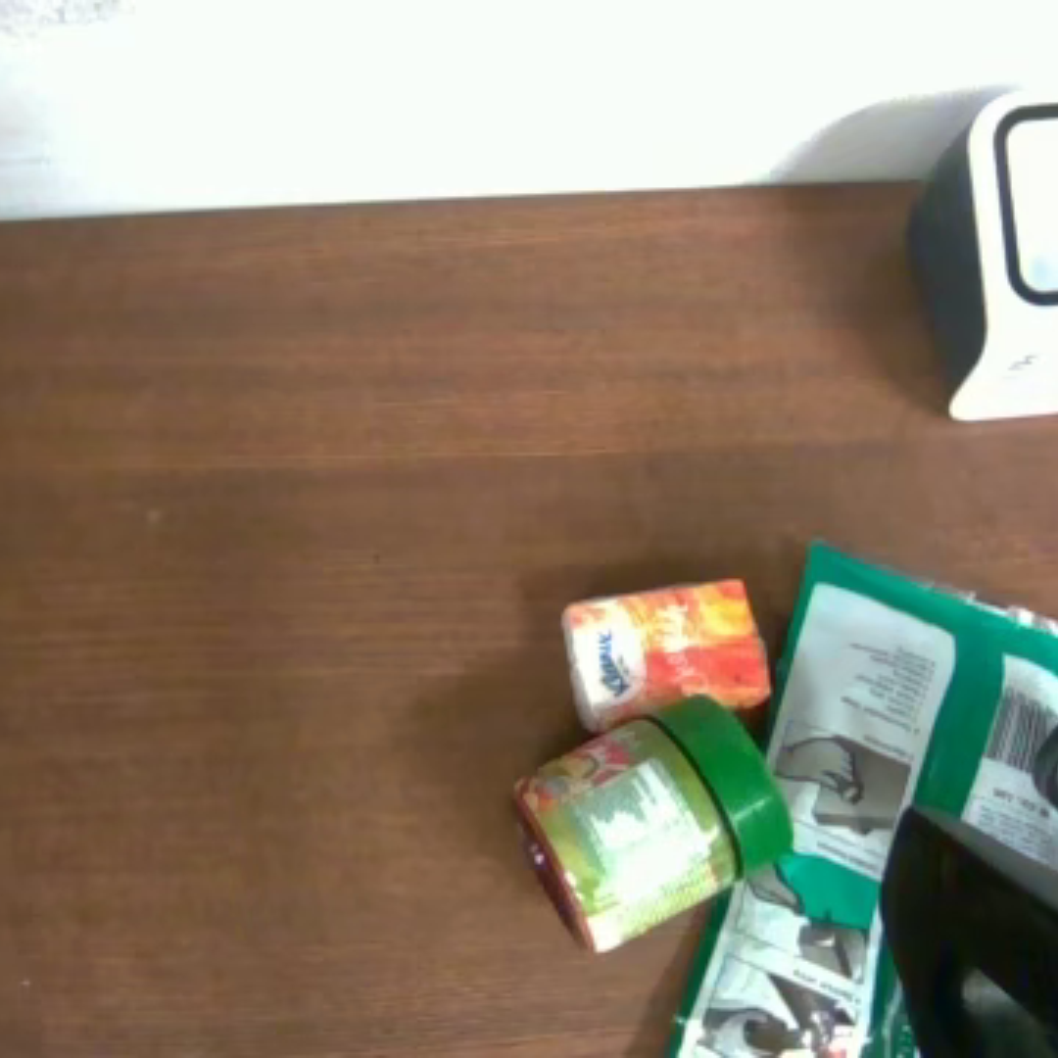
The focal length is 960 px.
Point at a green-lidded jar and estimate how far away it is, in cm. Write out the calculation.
Location: (656, 812)
Opposite edges: (542, 875), (761, 761)
Apparent size = sqrt((761 - 542)**2 + (875 - 761)**2) = 247 px
Actual size ~ 8.6 cm
Distance = focal length * actual size / apparent size = 960 * 8.6 / 247 = 33.4 cm
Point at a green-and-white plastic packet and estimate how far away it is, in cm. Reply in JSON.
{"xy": [930, 680], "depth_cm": 40.4}
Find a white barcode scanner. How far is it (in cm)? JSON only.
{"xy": [1047, 233], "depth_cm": 39.8}
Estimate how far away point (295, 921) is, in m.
0.38
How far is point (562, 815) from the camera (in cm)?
33.1
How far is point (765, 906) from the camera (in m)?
0.38
